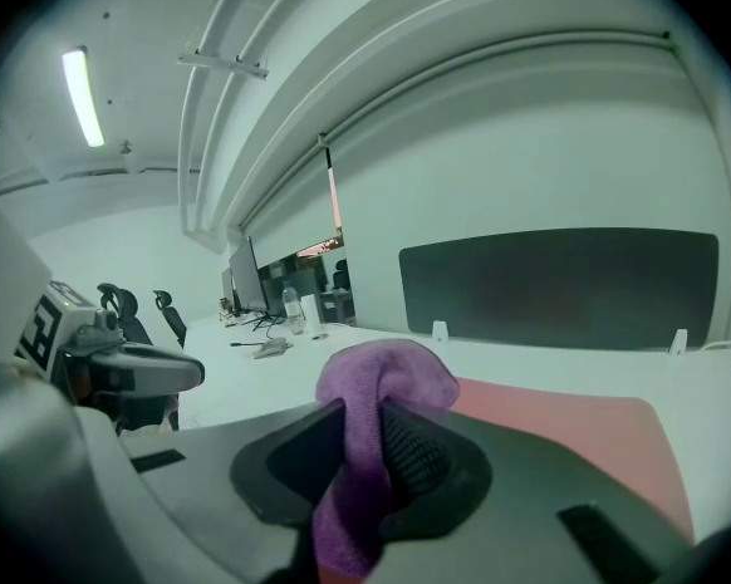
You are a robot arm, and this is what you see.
Q: Give the pixel coordinates of any cloth.
A: (374,415)
Q: Determine whether pixel (403,131) or pixel (195,248) is closer to the camera.
A: Pixel (403,131)
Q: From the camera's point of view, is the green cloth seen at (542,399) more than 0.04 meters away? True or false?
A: No green cloth visible
